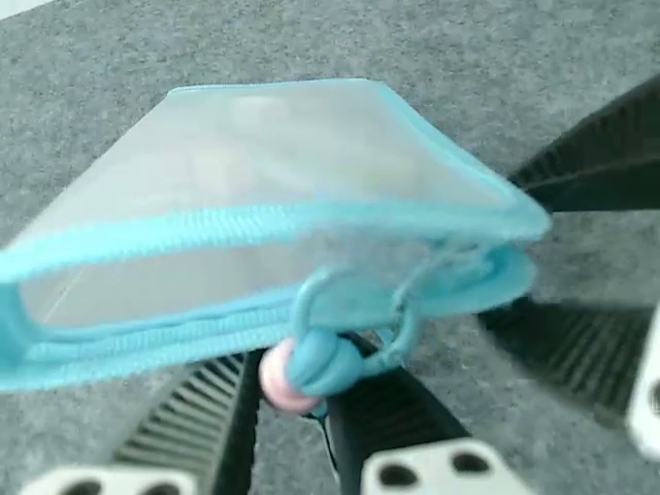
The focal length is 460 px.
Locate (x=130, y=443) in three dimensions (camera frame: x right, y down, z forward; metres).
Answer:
(-0.033, 0.033, 0.079)

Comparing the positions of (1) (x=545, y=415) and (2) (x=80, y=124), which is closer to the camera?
(1) (x=545, y=415)

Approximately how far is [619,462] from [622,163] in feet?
0.429

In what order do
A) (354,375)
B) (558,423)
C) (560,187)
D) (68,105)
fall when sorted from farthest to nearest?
(68,105), (558,423), (560,187), (354,375)

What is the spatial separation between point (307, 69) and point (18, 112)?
0.599 ft

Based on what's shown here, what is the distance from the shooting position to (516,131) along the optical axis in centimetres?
25.8

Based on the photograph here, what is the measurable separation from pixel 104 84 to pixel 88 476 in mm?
286

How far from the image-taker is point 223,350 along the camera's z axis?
0.094m

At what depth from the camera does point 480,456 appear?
7.0 cm

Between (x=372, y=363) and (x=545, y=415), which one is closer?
(x=372, y=363)

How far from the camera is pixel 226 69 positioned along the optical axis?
296 millimetres

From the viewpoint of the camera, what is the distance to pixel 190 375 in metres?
0.095

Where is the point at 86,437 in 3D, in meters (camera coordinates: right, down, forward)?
(-0.102, 0.080, 0.197)

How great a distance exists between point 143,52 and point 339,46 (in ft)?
0.424

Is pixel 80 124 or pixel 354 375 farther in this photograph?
pixel 80 124

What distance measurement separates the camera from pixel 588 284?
0.207m

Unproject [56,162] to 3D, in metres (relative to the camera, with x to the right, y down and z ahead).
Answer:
(-0.157, -0.050, 0.270)

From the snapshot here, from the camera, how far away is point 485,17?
303mm

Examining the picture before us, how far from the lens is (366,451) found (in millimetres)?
78

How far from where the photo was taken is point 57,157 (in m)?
0.272

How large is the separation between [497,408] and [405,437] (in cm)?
12.7

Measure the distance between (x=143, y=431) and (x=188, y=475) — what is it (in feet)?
0.051

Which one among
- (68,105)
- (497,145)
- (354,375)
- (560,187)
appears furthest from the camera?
(68,105)
